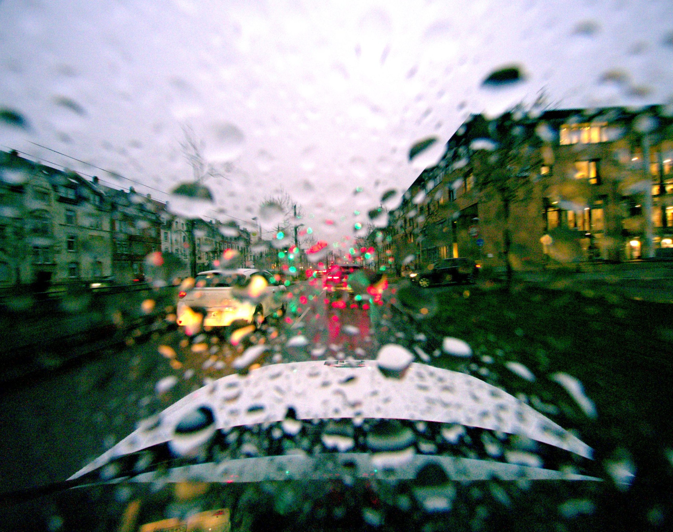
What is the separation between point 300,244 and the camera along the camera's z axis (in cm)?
3377

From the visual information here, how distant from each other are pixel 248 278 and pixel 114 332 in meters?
2.93

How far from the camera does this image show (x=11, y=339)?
3.64 m

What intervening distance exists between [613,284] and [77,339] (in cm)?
1585

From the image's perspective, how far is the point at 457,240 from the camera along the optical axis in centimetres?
1135

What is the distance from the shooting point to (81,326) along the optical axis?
4.77 metres

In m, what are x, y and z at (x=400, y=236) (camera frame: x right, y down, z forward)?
(4.57, -2.11, 19.39)

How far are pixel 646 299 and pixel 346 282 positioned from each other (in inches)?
325

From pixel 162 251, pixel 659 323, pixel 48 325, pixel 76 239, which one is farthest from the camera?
pixel 162 251

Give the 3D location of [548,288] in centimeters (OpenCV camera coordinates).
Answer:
(761, 87, 924)

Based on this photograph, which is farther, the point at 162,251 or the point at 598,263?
the point at 162,251

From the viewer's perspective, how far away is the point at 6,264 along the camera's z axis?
28.0 meters

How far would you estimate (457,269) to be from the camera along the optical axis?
11.3 metres

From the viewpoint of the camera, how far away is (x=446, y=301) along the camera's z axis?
8.08 meters

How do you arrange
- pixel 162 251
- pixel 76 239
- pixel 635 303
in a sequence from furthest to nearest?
pixel 162 251
pixel 76 239
pixel 635 303

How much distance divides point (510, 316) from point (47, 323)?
9.07m

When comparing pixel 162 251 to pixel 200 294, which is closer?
pixel 200 294

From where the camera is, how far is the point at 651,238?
23.7 metres

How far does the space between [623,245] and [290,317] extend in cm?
3093

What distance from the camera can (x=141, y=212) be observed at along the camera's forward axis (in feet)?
155

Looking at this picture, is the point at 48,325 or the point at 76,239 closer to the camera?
the point at 48,325

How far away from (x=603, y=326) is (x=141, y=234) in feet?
196

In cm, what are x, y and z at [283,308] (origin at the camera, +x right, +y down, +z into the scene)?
(-182, 137, 792)
